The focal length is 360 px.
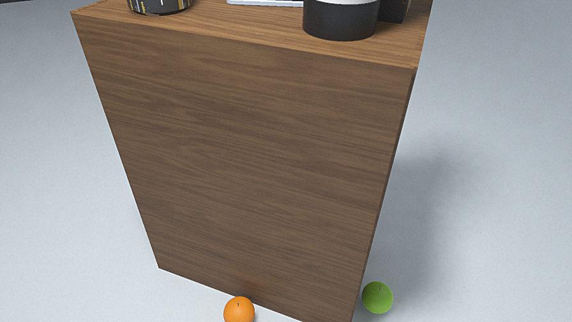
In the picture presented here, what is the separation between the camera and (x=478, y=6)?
8.017 ft

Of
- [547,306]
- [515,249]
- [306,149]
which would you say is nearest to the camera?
[306,149]

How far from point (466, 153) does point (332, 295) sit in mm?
779

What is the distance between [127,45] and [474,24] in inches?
88.47

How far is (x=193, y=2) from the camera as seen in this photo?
51.2 centimetres

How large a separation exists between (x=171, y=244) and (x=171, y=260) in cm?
6.1

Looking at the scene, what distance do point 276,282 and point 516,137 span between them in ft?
3.404

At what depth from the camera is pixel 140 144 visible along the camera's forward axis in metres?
0.578

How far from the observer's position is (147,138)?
1.849 feet

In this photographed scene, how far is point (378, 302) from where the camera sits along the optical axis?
2.333 feet

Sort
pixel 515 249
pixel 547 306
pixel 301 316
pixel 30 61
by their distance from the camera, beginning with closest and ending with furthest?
1. pixel 301 316
2. pixel 547 306
3. pixel 515 249
4. pixel 30 61

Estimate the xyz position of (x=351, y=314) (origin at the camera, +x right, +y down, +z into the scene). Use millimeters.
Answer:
(117, 273, 648)

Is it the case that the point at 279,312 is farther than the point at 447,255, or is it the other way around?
the point at 447,255

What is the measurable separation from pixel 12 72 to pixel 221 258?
1490 millimetres

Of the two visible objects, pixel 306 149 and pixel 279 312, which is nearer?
pixel 306 149

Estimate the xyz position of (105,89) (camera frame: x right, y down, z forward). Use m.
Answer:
(-0.265, -0.105, 0.531)

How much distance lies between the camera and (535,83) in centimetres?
156.9

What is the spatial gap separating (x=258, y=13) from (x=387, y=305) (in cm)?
58.4

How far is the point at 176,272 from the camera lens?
0.801 meters

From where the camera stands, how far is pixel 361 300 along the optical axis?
766 millimetres

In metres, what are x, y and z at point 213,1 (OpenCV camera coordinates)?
(-0.104, -0.228, 0.518)

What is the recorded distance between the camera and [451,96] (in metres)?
1.464

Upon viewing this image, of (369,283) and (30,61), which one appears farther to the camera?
(30,61)
